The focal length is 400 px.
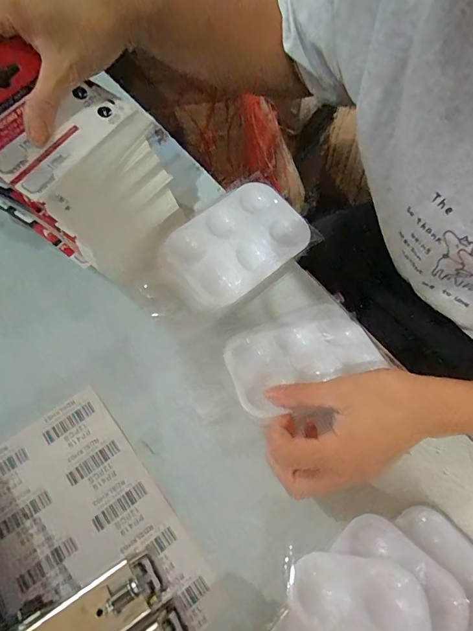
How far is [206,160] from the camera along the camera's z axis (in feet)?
3.46

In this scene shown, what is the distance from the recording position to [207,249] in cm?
35.2

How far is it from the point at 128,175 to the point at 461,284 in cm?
27.5

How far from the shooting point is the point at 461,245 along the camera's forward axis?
0.27 m

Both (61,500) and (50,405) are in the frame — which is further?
(50,405)

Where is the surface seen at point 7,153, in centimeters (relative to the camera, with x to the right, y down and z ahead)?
(-15.5, -11.0, 26.8)

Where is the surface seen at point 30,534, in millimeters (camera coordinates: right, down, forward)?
(-152, 162, 292)

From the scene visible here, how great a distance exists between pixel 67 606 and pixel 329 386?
0.635 feet

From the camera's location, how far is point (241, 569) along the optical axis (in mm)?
284

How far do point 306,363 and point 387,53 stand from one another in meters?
0.23

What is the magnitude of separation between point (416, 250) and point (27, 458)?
0.35 meters

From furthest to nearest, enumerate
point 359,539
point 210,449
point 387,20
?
point 210,449 > point 359,539 > point 387,20

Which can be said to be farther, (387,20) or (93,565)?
(93,565)

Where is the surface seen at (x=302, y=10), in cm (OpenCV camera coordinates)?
(4.9, -22.5, 29.1)

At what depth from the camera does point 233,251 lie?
0.35 meters

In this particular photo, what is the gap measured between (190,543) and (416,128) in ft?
1.08

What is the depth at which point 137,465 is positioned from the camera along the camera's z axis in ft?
1.04

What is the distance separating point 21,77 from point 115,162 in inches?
3.10

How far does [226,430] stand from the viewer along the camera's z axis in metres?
0.33

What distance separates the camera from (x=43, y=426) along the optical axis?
32.7 cm

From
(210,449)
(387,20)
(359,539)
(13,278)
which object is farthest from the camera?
(13,278)

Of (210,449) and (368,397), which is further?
(210,449)

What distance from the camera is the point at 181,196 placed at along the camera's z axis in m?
0.45
